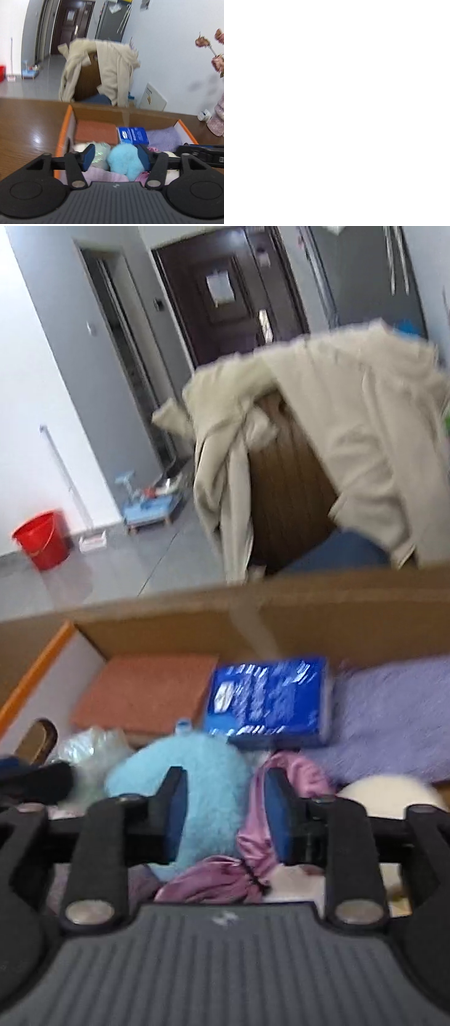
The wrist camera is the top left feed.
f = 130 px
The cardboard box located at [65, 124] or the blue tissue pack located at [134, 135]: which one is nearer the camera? The cardboard box.
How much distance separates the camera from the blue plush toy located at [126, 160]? Roughly 0.235 meters.
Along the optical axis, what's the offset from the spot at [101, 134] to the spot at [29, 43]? Roughly 1.742 meters.
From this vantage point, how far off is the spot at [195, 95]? Roughly 0.751 meters.
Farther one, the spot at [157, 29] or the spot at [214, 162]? The spot at [157, 29].
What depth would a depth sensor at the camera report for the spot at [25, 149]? Roughly 0.238 meters.
